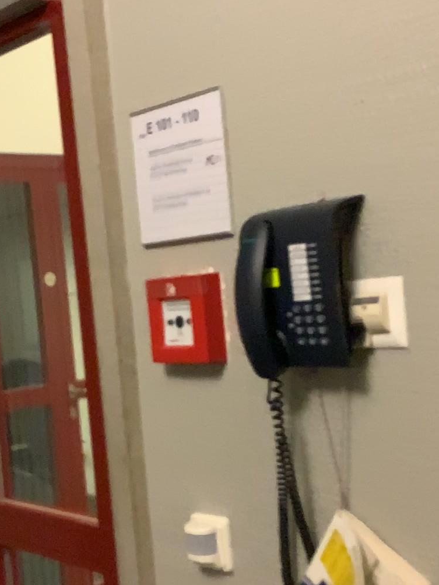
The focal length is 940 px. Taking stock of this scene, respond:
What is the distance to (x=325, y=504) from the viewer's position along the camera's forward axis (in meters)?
1.25

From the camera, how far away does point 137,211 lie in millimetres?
1496

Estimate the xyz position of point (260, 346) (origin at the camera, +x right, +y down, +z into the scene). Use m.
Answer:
(0.05, 0.07, 1.24)

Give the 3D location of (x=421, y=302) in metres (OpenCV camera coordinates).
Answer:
(0.24, 0.01, 1.13)

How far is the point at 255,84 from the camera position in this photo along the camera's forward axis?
1308 millimetres

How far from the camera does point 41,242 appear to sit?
12.5ft

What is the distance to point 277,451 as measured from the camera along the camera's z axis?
1.31 meters

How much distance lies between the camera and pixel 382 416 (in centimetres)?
118

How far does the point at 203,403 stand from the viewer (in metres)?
1.44

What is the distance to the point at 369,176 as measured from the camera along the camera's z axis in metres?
1.17

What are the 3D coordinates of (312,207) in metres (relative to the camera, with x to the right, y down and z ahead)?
(0.12, -0.11, 1.19)

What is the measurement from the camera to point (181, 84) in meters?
1.42
